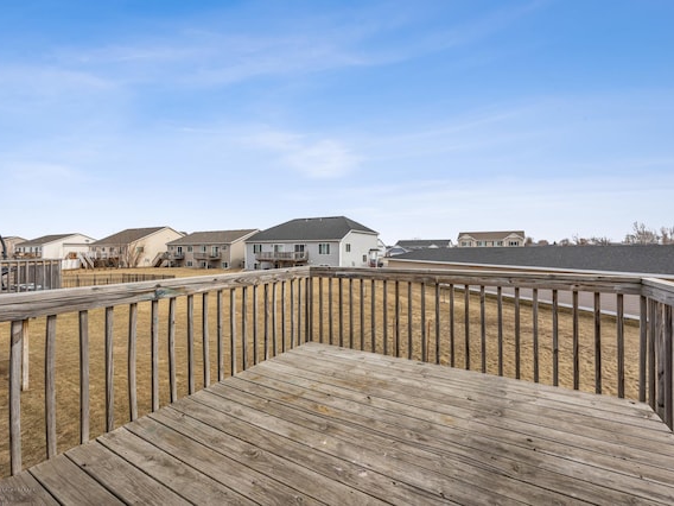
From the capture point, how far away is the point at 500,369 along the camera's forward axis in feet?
9.21

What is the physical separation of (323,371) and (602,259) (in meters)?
15.1

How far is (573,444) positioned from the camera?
173 centimetres

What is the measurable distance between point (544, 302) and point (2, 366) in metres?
15.3

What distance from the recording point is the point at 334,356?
330 centimetres

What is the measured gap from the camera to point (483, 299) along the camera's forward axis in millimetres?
3033

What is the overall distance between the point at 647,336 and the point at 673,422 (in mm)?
692

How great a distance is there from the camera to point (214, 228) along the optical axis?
44275 mm

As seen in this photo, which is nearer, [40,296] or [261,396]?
[40,296]

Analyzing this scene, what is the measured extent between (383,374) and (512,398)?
3.33 feet

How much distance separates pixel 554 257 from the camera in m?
14.5

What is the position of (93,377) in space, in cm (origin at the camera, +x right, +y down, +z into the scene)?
(-390, 200, 518)

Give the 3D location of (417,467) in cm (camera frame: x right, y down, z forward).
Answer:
(40, 107, 156)

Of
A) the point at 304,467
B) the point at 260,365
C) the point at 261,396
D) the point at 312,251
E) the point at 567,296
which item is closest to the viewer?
the point at 304,467

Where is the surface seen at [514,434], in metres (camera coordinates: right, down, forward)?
(1.05, 1.08, 1.84)

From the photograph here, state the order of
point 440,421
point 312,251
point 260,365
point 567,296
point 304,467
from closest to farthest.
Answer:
point 304,467
point 440,421
point 260,365
point 567,296
point 312,251

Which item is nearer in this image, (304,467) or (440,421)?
(304,467)

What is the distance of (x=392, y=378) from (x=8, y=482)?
234 centimetres

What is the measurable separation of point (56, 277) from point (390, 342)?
7979 millimetres

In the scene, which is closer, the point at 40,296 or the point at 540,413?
the point at 40,296

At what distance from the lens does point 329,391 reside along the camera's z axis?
8.13 ft

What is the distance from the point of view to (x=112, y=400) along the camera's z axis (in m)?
1.99

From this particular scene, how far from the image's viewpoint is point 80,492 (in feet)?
4.62
